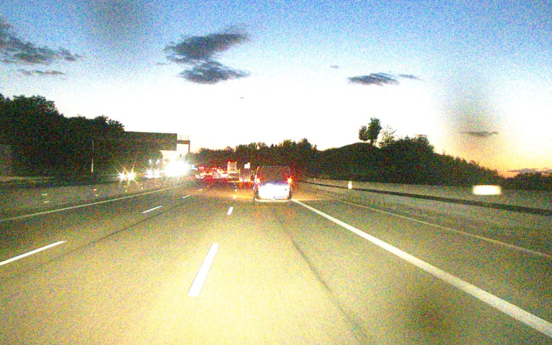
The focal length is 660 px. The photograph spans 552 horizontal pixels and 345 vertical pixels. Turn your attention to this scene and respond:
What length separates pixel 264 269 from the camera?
437 inches

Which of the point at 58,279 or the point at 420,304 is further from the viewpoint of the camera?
the point at 58,279

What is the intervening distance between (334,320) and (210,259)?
547cm

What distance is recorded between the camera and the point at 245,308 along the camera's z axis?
779 centimetres

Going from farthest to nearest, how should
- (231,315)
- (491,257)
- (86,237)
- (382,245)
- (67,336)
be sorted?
1. (86,237)
2. (382,245)
3. (491,257)
4. (231,315)
5. (67,336)

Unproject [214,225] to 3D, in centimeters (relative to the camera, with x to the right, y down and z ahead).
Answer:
(-190, 158, 2058)

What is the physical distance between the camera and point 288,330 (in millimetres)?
6801

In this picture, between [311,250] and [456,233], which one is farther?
[456,233]

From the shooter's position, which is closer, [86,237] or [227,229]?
[86,237]

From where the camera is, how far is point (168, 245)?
47.9 feet

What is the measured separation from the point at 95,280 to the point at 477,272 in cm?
610

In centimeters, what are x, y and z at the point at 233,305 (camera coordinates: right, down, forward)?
(-52, 153, 802)

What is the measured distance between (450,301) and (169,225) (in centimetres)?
1315

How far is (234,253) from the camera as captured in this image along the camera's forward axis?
44.1 feet

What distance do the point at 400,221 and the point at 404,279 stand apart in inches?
523

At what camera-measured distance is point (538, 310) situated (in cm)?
797

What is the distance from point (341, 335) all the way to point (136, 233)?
11856 mm

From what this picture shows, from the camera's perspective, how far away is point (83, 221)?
72.4 ft

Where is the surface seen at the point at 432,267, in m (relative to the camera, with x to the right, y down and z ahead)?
(2.69, 1.57, 11.53)

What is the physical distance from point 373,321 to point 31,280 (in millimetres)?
5191

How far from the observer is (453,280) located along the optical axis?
398 inches

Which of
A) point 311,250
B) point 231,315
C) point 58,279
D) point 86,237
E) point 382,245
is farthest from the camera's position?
point 86,237

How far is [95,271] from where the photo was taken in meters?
10.7
